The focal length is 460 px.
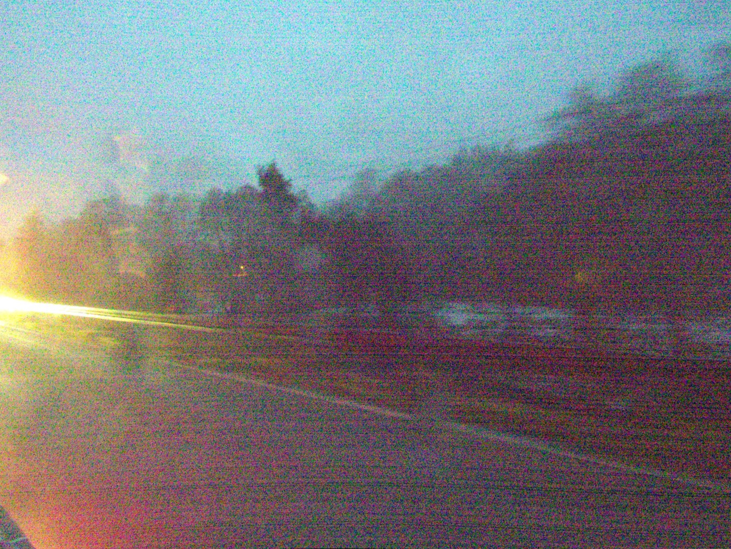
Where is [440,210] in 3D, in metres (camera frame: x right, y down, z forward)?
(7.12, -5.88, 43.69)

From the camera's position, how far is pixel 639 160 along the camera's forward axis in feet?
58.6

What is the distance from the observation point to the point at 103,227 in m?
72.4

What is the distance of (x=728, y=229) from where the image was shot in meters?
25.9

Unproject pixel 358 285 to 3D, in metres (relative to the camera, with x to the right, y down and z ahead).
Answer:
(-0.80, 1.25, 54.04)

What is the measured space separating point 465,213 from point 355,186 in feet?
33.8

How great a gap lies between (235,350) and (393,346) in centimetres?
1603

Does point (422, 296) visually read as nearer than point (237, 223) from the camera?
Yes

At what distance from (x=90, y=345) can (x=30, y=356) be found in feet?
5.59

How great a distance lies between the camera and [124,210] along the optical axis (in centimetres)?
7450

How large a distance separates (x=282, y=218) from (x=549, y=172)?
1948 inches

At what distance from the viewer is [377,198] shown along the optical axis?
1823 inches

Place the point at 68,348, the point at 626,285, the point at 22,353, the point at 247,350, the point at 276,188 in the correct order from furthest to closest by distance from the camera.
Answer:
the point at 276,188 > the point at 247,350 > the point at 626,285 > the point at 68,348 > the point at 22,353

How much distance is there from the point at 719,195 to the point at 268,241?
50.8m

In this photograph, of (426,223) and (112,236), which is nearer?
(426,223)

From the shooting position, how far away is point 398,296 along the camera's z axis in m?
35.5

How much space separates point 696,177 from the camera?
20.4m

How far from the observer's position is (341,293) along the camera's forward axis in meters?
44.9

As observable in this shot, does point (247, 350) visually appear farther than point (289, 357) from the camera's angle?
Yes

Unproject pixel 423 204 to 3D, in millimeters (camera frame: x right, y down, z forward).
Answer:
(5634, -6638, 44673)

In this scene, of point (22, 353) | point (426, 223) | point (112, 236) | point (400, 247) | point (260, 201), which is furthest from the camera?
point (112, 236)

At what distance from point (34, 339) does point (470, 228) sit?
37829 millimetres

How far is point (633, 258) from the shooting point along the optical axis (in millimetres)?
20335
